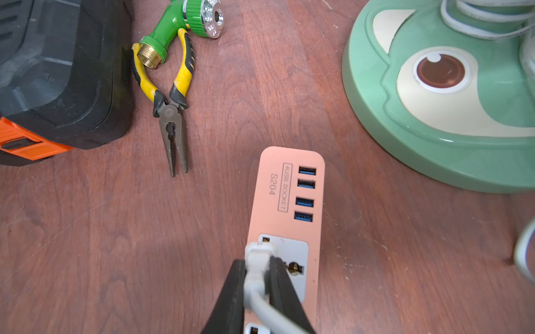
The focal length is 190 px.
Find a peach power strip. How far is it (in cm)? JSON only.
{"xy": [288, 191], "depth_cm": 13.8}
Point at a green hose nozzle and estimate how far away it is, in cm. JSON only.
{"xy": [197, 15], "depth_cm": 20.8}
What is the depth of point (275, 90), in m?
0.207
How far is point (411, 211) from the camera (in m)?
0.158
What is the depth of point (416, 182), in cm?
16.4
